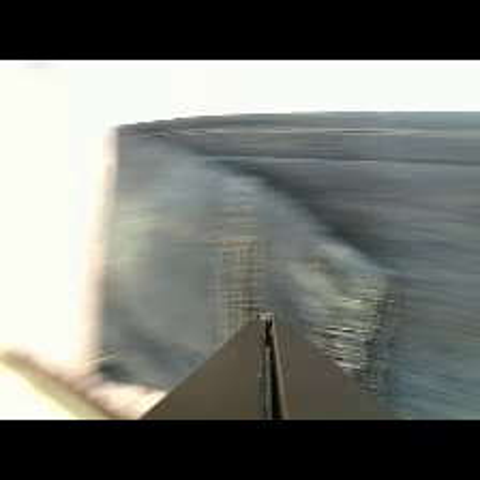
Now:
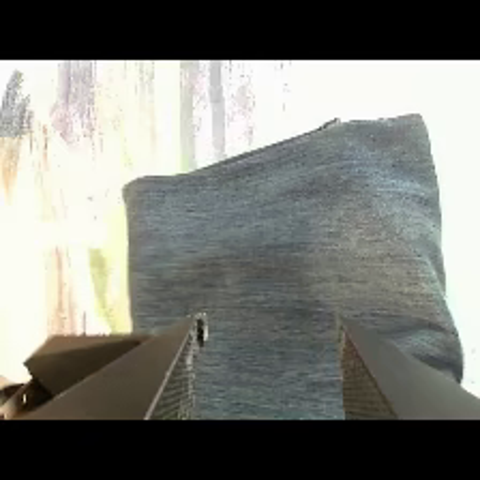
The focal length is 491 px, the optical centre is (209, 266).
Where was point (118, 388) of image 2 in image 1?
on the gripper
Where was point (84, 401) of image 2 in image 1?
on the gripper
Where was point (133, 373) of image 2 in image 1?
on the gripper
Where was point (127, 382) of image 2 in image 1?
on the gripper
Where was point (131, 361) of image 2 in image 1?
on the gripper
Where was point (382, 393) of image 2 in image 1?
on the gripper
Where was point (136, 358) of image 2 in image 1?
on the gripper
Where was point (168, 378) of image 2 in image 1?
on the gripper
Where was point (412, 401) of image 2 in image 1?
on the gripper
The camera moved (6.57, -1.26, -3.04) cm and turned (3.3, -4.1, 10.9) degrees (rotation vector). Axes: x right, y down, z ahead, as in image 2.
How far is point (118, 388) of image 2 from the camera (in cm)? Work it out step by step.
In image 1: it moves with the camera, so can't triangulate
Depth ≈ 10.9 cm
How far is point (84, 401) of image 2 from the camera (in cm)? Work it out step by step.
In image 1: it moves with the camera, so can't triangulate
Depth ≈ 10.3 cm
